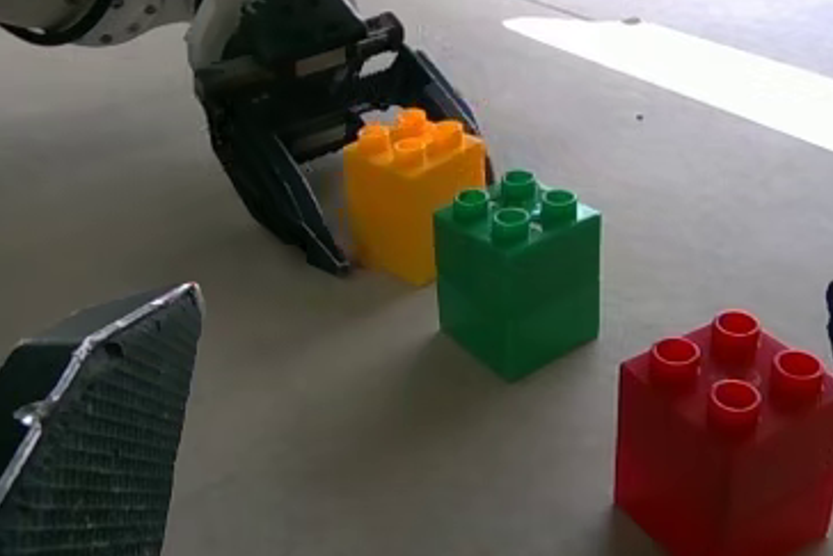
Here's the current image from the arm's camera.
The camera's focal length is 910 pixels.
**Does the green cube at (516, 243) measure less than 0.074 metres from side to side?**
yes

**What's the 3D distance the green cube at (516, 243) to the red cube at (731, 424)? Round it.**
0.08 metres

**Which is closer to where the photo was taken from, the red cube at (731, 424) or the green cube at (516, 243)?**
the red cube

